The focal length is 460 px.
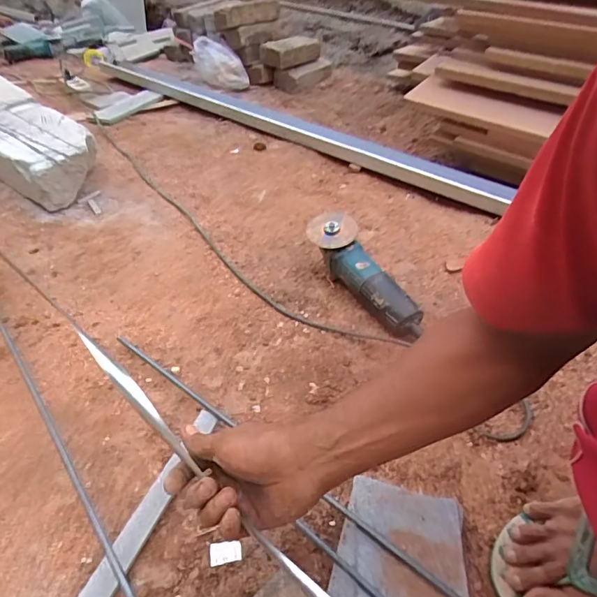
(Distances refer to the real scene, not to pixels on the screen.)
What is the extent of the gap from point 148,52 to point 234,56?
59.8 centimetres

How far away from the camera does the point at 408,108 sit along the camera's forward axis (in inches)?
57.06

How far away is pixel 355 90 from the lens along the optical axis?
1.545m

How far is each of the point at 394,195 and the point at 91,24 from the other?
7.186ft

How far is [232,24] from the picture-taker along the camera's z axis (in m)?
1.484

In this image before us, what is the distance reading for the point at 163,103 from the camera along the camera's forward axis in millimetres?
1430

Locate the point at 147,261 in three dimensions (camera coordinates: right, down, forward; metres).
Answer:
(-0.278, -0.068, 0.848)

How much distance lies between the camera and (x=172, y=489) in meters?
0.419

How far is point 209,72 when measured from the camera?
1.518 m

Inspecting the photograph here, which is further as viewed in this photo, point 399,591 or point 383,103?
point 383,103

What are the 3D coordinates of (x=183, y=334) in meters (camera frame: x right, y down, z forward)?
(-0.181, 0.057, 0.724)

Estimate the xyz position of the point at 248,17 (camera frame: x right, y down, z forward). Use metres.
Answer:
(-0.161, -0.909, 1.491)

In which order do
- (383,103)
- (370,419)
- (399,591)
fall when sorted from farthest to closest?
(383,103) → (399,591) → (370,419)

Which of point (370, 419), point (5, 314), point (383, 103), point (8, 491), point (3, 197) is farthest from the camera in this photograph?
point (383, 103)

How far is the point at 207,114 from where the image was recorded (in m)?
1.370

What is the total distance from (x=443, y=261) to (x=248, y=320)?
396 millimetres

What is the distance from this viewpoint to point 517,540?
491 millimetres

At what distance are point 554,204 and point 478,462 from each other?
39.0cm

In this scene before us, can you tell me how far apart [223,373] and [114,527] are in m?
0.231

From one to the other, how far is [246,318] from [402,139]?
0.823 meters

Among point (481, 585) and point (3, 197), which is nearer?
point (481, 585)

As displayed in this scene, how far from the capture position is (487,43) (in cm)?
109.0

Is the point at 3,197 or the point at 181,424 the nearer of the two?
the point at 181,424
